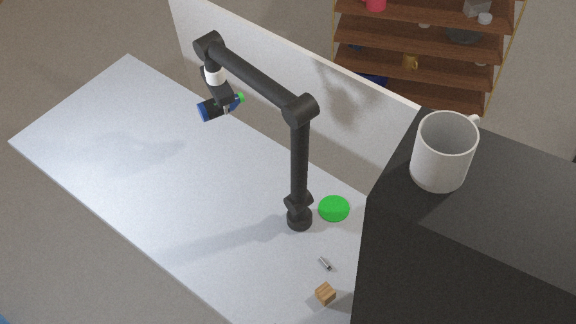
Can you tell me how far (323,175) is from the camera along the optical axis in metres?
1.574

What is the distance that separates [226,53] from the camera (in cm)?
122.7

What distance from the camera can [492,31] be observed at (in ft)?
7.302

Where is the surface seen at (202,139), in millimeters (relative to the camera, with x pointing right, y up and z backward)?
(-269, 70, -1677)

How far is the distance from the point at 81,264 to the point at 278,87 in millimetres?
1514

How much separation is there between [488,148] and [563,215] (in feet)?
0.468

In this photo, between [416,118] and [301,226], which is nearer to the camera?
[416,118]

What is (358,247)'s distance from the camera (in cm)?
142.8

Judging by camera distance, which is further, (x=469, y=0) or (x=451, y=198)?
(x=469, y=0)

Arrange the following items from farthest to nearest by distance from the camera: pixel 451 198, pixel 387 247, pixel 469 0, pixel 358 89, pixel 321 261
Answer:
pixel 469 0 → pixel 358 89 → pixel 321 261 → pixel 387 247 → pixel 451 198

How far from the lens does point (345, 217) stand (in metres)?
1.481

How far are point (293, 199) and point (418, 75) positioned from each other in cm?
143.9

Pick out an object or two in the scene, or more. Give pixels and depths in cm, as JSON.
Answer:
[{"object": "coaster", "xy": [333, 208], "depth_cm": 149.9}, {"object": "bottle", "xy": [214, 110], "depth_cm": 143.6}, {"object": "block", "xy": [325, 294], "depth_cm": 131.4}, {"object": "mug", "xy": [444, 140], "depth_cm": 79.5}]

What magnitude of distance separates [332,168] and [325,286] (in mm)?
762

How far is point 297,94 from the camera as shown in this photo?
1846 millimetres

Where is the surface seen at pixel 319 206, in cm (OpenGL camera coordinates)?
(8.8, -12.6, -150.5)

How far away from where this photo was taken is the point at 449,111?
747mm

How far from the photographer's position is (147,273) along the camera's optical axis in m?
2.197
